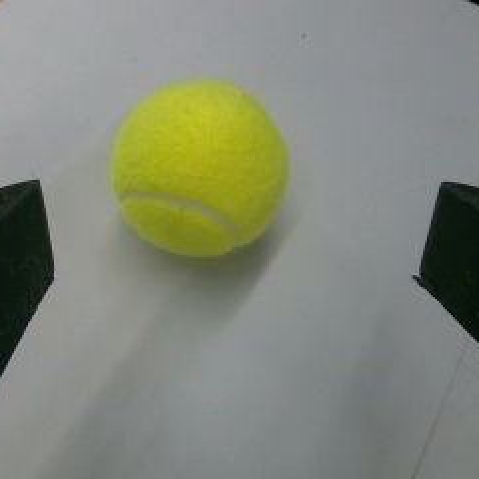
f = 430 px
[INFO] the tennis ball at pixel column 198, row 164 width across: 60 millimetres.
